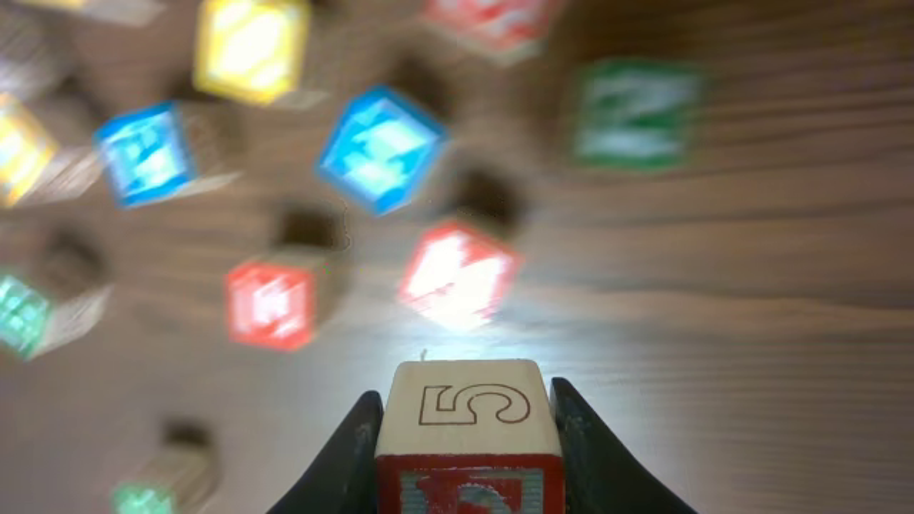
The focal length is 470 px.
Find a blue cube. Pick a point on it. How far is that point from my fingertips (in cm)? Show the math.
Where the fingertips would meet: pixel (451, 424), depth ≈ 9.5 cm
Blue cube: pixel (144, 149), depth ≈ 17.1 cm
Forward = object depth − fingertip depth = 17.1 − 9.5 = 7.6 cm
Right of the fingertips ≈ -11.4 cm
Down from the fingertips ≈ -7.4 cm
Distance = √(forward² + right² + down²) = √(7.6² + (-11.4)² + (-7.4)²) = 15.6 cm
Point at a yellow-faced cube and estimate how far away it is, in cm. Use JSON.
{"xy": [252, 33], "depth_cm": 15.3}
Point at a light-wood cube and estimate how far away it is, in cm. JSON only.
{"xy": [169, 487], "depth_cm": 22.4}
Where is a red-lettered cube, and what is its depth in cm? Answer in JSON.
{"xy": [464, 264], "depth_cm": 15.9}
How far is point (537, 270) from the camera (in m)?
0.186
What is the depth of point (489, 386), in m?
0.089
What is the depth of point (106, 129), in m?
0.171
